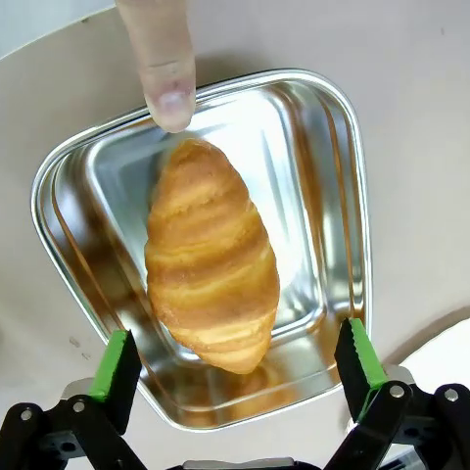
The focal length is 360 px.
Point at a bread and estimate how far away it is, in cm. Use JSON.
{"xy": [211, 256], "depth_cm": 15.2}
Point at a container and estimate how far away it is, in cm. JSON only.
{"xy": [353, 195], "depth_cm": 14.2}
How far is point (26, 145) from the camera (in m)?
0.15
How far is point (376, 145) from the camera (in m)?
0.18
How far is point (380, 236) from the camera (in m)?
0.22
